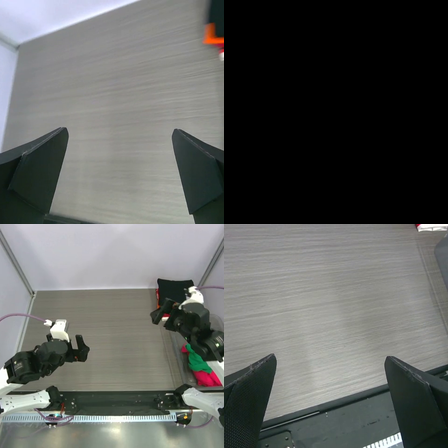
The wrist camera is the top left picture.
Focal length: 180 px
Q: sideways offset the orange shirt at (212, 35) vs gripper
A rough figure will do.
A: right: 21 cm
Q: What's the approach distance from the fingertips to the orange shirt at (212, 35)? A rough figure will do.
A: about 33 cm
